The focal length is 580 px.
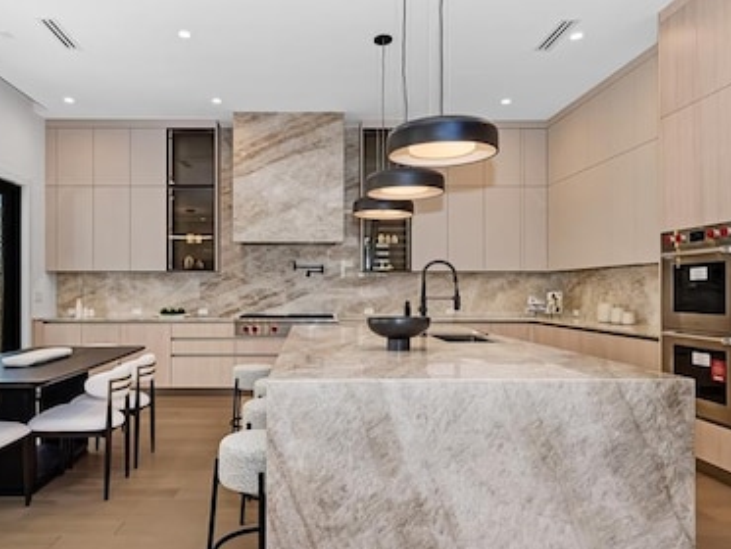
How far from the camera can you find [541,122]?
670 centimetres

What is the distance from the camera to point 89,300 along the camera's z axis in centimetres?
652

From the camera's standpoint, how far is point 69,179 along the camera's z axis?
6220mm

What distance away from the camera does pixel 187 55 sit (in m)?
4.64

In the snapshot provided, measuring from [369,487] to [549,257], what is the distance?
205 inches

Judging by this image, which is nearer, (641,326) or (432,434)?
(432,434)

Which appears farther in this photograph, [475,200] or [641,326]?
[475,200]

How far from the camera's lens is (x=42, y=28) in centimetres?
414

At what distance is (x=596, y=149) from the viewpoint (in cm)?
556

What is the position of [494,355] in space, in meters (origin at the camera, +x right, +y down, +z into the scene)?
(0.55, 0.36, 2.55)

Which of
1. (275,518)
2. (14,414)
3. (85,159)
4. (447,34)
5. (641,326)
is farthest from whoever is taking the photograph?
(85,159)

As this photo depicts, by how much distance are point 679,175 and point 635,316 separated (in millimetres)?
1752

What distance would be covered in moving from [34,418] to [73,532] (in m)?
0.75

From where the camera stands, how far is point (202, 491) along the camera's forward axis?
10.8ft

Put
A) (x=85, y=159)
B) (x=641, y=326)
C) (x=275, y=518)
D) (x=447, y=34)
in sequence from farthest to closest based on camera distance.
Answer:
1. (x=85, y=159)
2. (x=641, y=326)
3. (x=447, y=34)
4. (x=275, y=518)

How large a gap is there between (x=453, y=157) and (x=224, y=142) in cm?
436

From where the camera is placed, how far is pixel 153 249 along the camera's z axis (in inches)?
248

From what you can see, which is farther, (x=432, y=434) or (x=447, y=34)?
(x=447, y=34)

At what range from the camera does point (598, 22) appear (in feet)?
14.0

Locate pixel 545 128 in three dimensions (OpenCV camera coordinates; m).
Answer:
(2.01, -1.64, 6.72)

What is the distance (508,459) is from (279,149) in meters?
4.73

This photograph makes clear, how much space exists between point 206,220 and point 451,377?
5028mm

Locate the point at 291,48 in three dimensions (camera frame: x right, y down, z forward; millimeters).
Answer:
(-591, -1753, 4527)
